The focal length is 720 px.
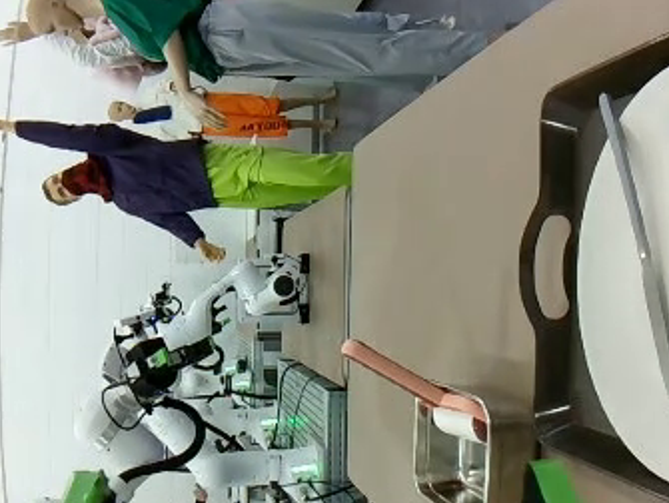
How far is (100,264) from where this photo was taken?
4.54 metres

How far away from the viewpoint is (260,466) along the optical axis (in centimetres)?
218.3

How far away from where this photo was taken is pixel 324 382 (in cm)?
234.6

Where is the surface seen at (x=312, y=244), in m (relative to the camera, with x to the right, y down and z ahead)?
(-0.084, -0.027, 2.780)

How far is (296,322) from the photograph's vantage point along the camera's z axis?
117.44 inches

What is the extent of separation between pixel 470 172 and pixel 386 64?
1723 millimetres

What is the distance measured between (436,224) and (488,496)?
1.268 ft

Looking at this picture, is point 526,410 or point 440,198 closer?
point 526,410

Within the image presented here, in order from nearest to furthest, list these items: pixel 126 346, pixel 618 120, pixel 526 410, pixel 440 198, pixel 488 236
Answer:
pixel 618 120 < pixel 526 410 < pixel 488 236 < pixel 440 198 < pixel 126 346

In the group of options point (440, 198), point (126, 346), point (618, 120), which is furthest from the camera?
point (126, 346)

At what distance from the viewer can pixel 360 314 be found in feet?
3.95

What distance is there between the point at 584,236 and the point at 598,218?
0.02 meters

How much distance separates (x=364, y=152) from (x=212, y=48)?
121.8cm

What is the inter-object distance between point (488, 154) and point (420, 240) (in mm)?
213

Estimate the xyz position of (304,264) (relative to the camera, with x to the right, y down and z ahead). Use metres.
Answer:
(-0.118, 0.051, 2.866)

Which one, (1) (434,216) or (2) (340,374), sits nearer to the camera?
(1) (434,216)

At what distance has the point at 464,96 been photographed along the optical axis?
813 millimetres

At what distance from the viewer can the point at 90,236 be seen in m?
4.53

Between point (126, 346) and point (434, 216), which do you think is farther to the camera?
point (126, 346)

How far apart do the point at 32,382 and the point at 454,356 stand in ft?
13.71

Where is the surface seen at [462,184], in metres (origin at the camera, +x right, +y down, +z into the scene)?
(0.144, -0.076, 0.809)

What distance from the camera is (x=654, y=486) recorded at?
1.414 feet

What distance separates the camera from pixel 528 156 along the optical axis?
2.164 ft
